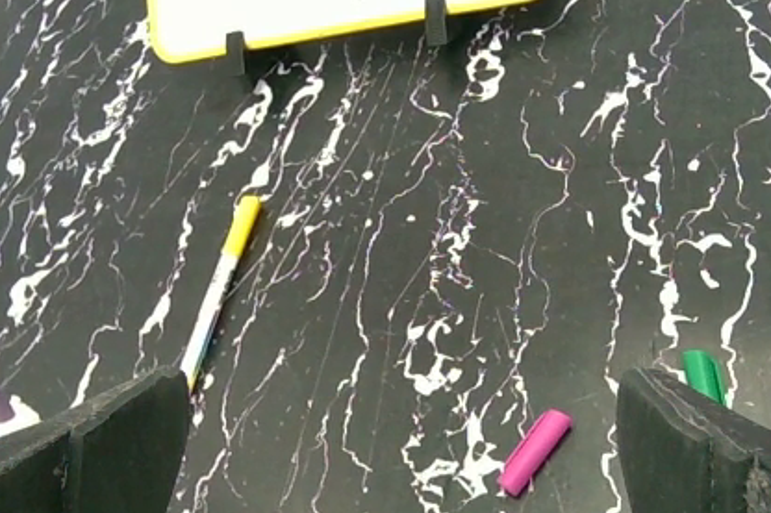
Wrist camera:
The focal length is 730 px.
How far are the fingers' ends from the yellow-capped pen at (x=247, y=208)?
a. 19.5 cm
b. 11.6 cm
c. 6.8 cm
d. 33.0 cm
d
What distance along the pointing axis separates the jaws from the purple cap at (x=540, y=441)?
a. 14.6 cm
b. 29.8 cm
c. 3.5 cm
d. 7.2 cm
d
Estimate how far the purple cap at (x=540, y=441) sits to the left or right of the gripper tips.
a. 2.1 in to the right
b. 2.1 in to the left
a
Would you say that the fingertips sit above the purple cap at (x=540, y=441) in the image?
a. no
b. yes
b
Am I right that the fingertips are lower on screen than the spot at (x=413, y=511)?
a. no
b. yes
a
